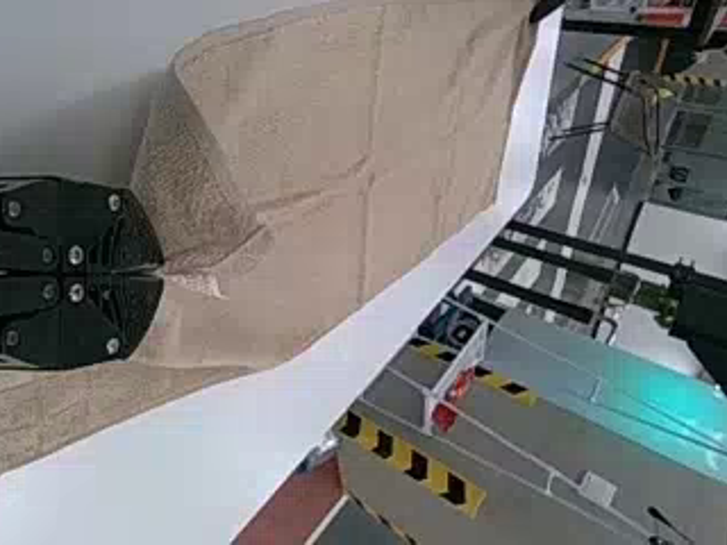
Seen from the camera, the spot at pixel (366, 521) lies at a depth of 3.49 m.
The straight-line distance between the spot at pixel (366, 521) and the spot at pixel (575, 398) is 1.80 m.
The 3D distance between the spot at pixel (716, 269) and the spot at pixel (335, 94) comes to 8.86 m.
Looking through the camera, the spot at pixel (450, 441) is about 2.35 m away.
